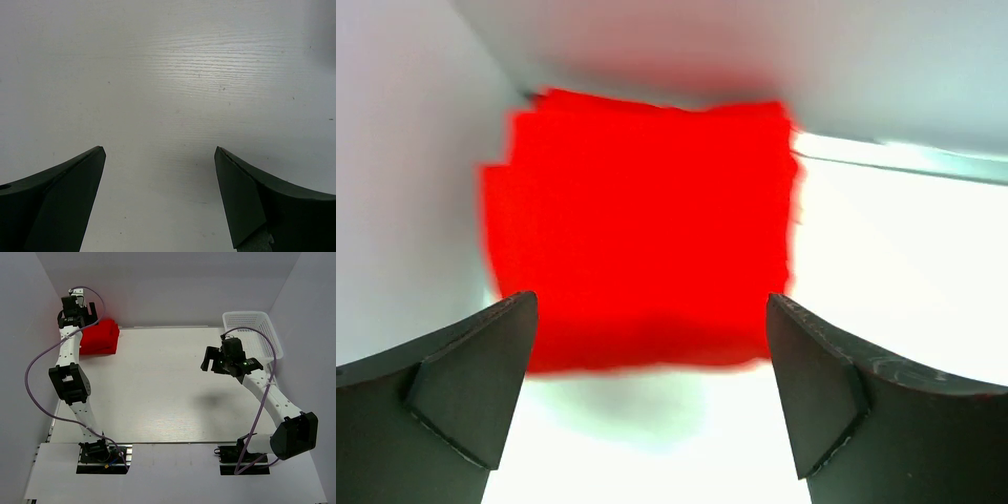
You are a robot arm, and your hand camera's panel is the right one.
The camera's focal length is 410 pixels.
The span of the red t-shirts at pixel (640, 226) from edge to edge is 24.9 centimeters.
